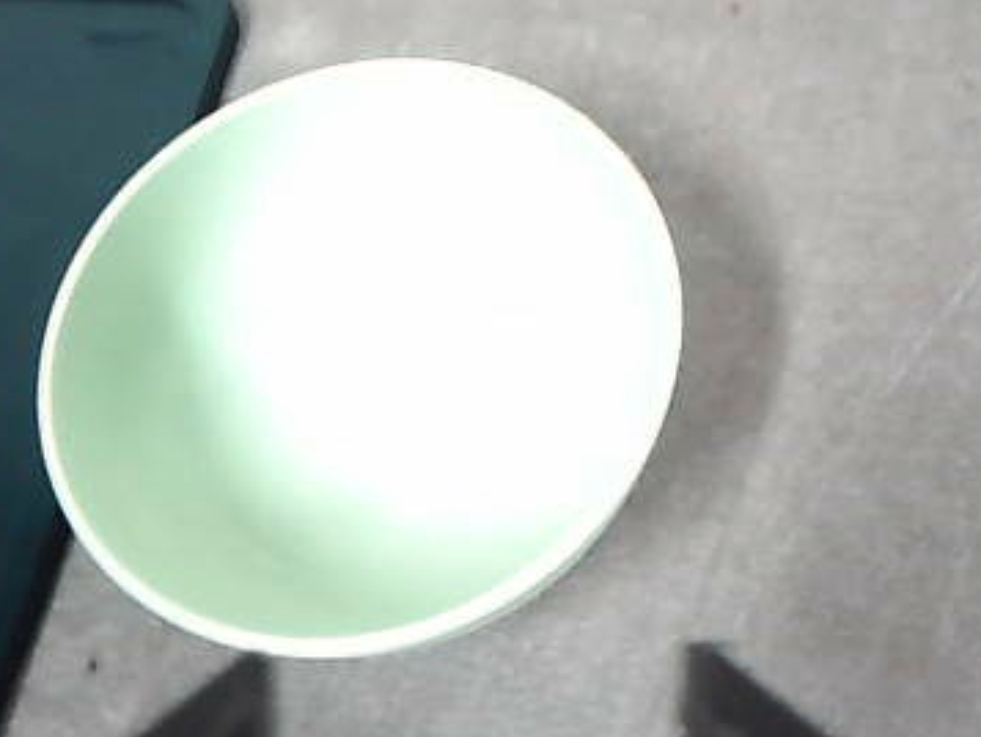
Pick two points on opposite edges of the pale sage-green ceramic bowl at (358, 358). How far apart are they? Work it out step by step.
True size ≈ 13.4 cm
Edge pixels: (47, 464), (673, 255)
Size in pixels = √((673 − 47)² + (464 − 255)²) = 660 px
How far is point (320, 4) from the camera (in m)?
0.37
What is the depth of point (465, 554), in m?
0.29
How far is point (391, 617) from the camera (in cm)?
24.8
